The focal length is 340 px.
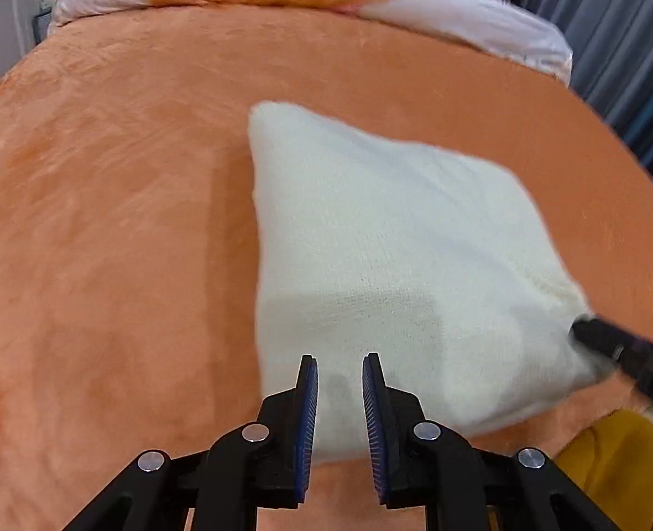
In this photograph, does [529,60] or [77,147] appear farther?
[529,60]

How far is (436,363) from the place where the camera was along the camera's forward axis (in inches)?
6.02

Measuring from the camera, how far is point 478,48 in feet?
2.550

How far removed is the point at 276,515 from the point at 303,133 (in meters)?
0.254

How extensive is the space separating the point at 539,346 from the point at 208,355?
20.1cm

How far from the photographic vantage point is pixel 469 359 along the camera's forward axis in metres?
0.157

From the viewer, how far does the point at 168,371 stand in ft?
0.634

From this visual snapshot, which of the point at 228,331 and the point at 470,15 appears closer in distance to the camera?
the point at 228,331

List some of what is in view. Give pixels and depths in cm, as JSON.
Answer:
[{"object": "folded cream knit garment", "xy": [393, 265], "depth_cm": 17.8}, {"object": "white pillow", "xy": [476, 21], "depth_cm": 71.1}, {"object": "bed", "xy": [89, 243], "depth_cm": 23.6}]

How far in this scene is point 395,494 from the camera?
0.063 metres

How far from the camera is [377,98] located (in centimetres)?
43.4

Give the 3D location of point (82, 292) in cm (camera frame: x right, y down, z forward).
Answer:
(-18.5, 1.8, 21.1)

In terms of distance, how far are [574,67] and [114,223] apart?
183.3cm

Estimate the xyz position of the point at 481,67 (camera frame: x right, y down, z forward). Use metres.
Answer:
(0.369, -0.487, 0.669)

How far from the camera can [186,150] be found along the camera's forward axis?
0.315m

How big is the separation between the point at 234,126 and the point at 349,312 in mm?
279

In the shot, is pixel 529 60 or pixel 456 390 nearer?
pixel 456 390

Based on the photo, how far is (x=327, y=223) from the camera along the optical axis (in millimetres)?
189
